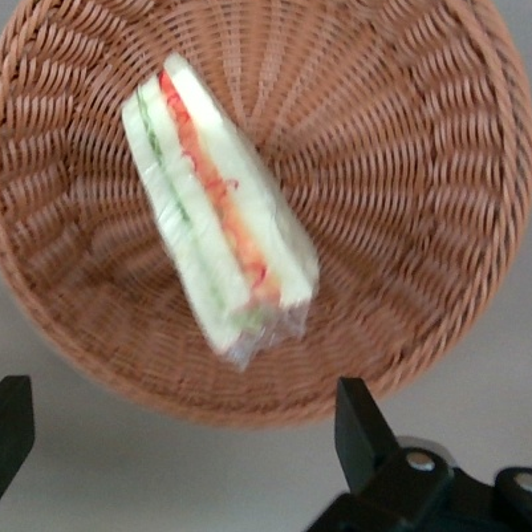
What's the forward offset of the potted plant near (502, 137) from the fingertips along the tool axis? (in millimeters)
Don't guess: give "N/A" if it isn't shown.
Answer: N/A
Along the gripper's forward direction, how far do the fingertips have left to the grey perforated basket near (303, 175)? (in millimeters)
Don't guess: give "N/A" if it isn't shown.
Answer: N/A
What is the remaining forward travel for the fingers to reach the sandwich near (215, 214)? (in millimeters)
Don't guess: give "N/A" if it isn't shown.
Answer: 73mm
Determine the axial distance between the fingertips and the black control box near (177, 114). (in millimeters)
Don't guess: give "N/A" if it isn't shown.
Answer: N/A
